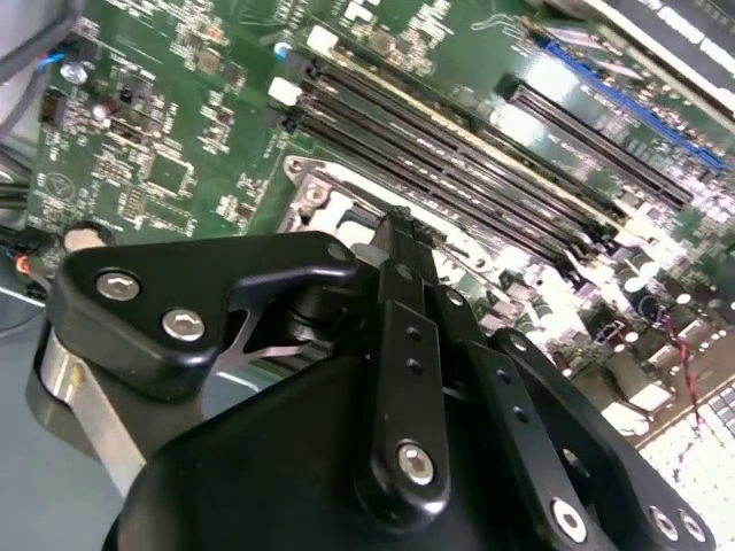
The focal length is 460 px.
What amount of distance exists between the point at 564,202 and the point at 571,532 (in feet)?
0.51

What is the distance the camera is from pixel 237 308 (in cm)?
9.0

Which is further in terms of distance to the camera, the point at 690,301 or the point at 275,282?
the point at 690,301

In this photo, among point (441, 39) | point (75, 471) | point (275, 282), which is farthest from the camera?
point (75, 471)

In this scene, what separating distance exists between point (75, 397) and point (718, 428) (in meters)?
0.37

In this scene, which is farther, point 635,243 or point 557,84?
point 635,243

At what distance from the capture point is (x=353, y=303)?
109 millimetres

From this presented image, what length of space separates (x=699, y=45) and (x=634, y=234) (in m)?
0.10

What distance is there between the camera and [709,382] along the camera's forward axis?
0.21 meters

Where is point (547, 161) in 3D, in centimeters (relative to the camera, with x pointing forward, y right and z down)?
(18.4, 7.4, -4.5)

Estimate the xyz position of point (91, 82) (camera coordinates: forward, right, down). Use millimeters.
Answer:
(171, -104, -72)

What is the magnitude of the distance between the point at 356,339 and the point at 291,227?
10.5 cm

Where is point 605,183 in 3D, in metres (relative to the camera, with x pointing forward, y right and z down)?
(0.190, 0.101, -0.038)

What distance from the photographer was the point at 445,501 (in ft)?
0.20

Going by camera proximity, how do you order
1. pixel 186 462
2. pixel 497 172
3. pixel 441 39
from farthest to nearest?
1. pixel 497 172
2. pixel 441 39
3. pixel 186 462

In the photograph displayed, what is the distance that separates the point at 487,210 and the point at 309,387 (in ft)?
0.47

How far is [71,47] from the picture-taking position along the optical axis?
0.16 metres

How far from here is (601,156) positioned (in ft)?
0.57

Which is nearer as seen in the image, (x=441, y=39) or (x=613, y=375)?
(x=441, y=39)

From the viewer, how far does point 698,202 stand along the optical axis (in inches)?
7.64

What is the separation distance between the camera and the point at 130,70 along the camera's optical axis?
0.553ft

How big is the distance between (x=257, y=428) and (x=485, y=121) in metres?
0.15

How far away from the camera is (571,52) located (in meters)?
0.15
